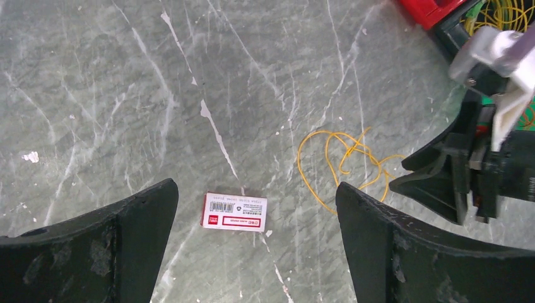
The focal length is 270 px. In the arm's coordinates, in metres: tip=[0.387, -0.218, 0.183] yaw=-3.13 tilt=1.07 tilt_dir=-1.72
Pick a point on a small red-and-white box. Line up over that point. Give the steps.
Small red-and-white box: at (235, 213)
Going straight down, the gripper lands at: (220, 191)
Error right in the image: about 0.016 m
Error up in the image: about -0.023 m
Image right, in the arm's axes = (cos(yaw), sin(yaw)) = (cos(-3.13), sin(-3.13)) = (-1.000, -0.012)
Image up, in the arm's axes = (-sin(yaw), cos(yaw)) = (0.012, -1.000)
Move = error right * image right + error up * image up = 0.016 * (-1.000, -0.012) + (-0.023) * (0.012, -1.000) = (-0.016, 0.023) m
Target = tip + move = (0.387, -0.218) + (-0.016, 0.023) = (0.371, -0.195) m
Length of the move = sqrt((-0.016)^2 + 0.023^2) = 0.028 m
Lined up before moving (within 0.02 m)? 0.028 >= 0.02, so no
